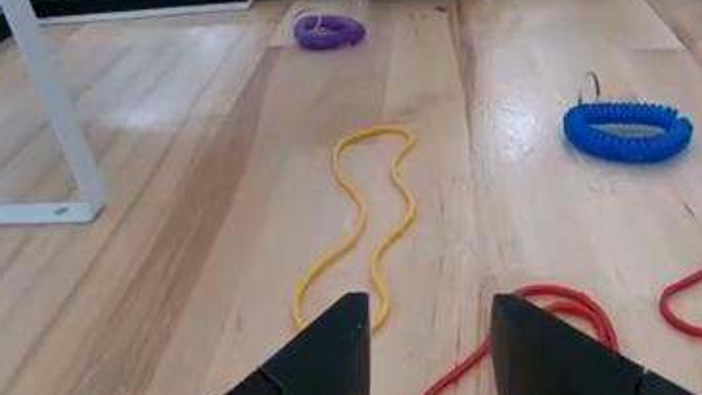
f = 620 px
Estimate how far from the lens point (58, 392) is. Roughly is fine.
~210 mm

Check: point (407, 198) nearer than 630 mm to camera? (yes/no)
yes

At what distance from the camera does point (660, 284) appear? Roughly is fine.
~215 mm

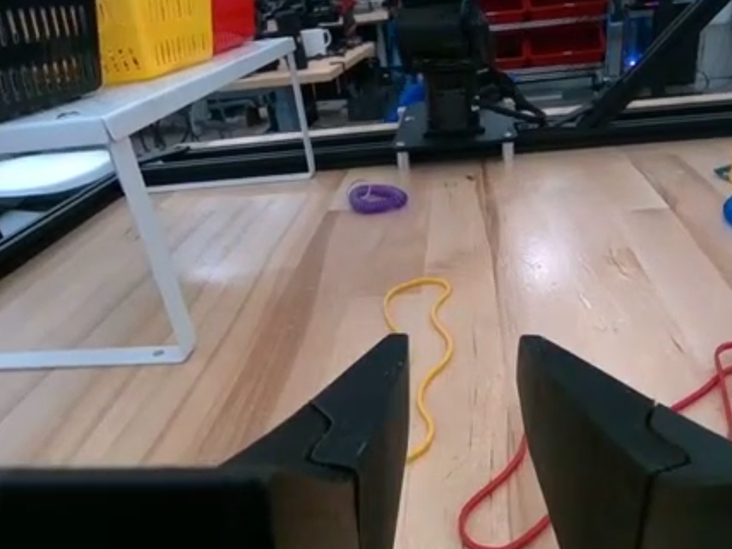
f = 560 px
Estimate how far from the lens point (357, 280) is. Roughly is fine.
~376 mm

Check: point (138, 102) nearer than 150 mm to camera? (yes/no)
no

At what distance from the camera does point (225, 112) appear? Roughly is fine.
~2499 mm

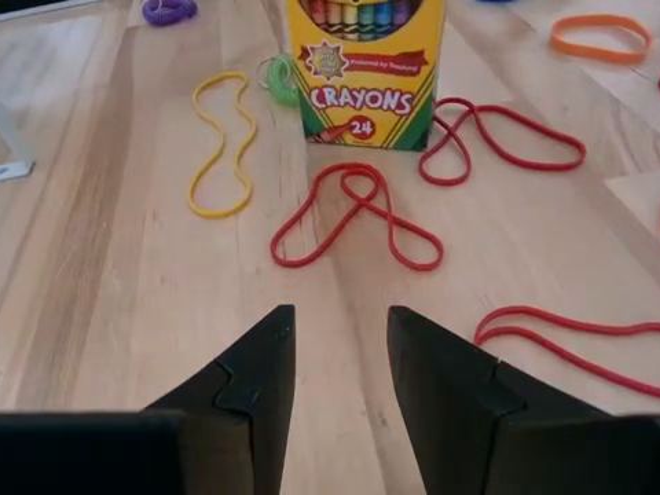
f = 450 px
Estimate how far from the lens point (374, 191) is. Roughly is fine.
~232 mm

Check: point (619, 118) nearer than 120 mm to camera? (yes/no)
no

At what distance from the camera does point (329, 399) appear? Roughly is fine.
~164 mm

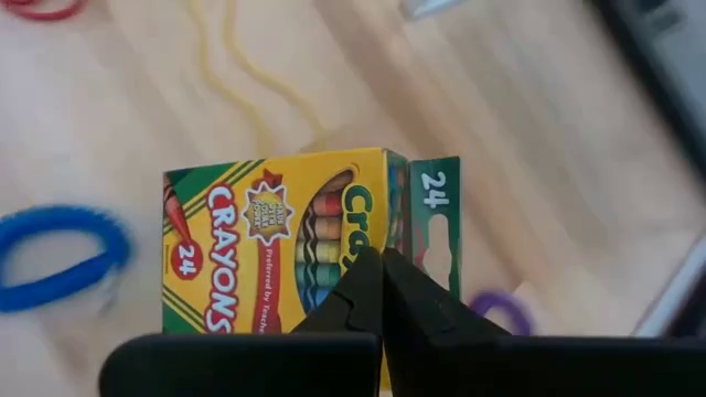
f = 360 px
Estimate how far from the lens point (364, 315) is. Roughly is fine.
~65 mm

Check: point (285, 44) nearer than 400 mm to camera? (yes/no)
yes

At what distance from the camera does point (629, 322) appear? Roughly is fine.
~268 mm

